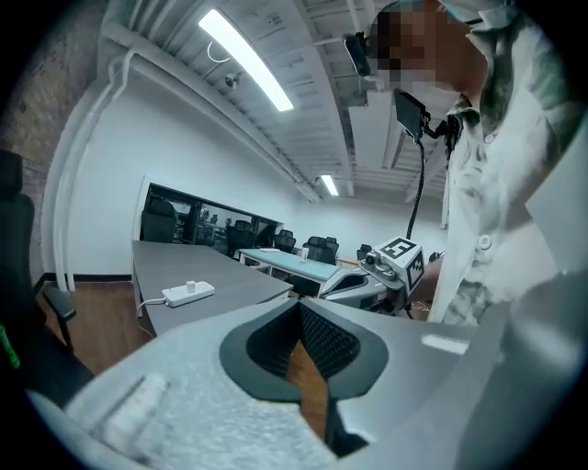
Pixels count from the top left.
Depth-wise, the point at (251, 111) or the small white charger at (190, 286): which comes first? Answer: The small white charger at (190, 286)
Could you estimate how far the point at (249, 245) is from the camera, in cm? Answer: ~222 cm
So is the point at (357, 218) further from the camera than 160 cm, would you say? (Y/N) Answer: Y
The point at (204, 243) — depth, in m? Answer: ~2.25 m
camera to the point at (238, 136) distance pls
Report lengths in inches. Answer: ~66 in
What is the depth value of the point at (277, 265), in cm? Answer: ~146 cm
